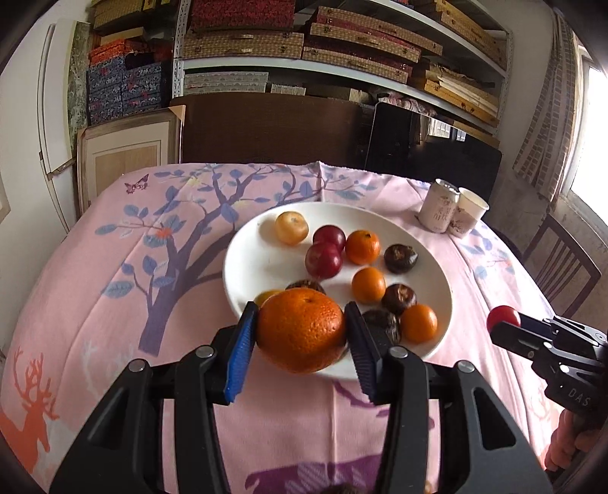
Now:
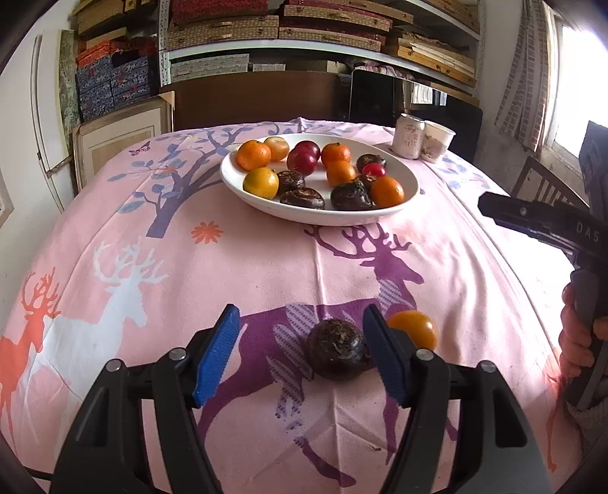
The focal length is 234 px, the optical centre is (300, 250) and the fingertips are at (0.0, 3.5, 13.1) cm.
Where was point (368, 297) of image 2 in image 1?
[378, 451]
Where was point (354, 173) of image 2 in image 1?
[383, 284]
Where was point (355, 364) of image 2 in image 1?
out of view
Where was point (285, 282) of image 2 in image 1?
[297, 438]
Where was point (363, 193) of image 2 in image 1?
[394, 332]
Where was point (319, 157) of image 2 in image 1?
[343, 248]
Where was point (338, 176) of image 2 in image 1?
[366, 292]
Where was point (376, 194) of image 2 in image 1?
[407, 325]
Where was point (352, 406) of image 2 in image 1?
out of view
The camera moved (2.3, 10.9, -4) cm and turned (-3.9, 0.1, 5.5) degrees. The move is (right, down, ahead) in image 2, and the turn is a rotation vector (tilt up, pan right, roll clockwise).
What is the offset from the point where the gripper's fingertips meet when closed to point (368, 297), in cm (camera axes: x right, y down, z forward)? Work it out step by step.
In image 1: (378, 451)
Lens distortion: too large to triangulate
Depth by eye: about 17.9 cm
Right of the camera: about 5.4 cm
Down from the camera: about 3.7 cm
Offset = (right, down, depth) - fingertips = (5.4, 3.7, 17.9) - (0.0, 3.5, 13.1) = (5.4, 0.2, 4.8) cm
Between the fingers? no
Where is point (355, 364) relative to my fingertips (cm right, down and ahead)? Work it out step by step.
In image 1: out of view, so can't triangulate
Depth by eye: about 12.1 cm
Right of the camera: about 3.2 cm
Down from the camera: about 6.6 cm
Offset = (right, down, depth) - fingertips = (3.2, 6.6, 12.1) - (0.0, 3.5, 13.1) = (3.2, 3.1, -1.0) cm
Between the fingers? no
